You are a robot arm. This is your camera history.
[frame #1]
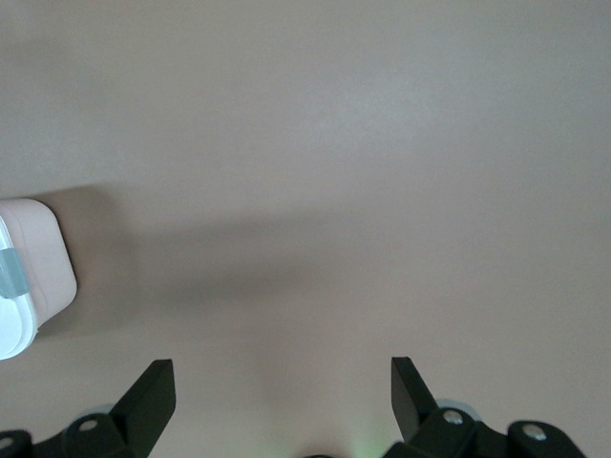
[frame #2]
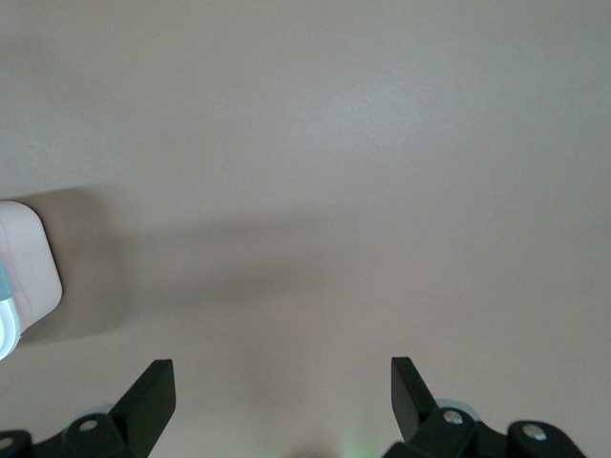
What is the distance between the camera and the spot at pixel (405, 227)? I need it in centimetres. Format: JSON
{"estimate_cm": 60.3}
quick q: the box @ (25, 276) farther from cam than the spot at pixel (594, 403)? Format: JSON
{"estimate": false}
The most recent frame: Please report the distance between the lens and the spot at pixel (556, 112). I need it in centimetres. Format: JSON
{"estimate_cm": 56.3}
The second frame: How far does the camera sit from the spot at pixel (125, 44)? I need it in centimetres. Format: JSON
{"estimate_cm": 55.9}
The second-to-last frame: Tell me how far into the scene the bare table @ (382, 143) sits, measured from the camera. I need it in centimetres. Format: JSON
{"estimate_cm": 57.5}
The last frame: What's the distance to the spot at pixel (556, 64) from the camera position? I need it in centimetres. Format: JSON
{"estimate_cm": 55.0}
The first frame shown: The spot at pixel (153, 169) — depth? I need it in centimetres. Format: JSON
{"estimate_cm": 60.3}
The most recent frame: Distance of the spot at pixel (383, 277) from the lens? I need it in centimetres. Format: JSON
{"estimate_cm": 62.1}
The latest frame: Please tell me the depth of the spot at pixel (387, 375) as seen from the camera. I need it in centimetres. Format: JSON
{"estimate_cm": 65.6}
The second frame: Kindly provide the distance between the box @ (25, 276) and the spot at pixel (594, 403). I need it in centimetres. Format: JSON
{"estimate_cm": 96.0}
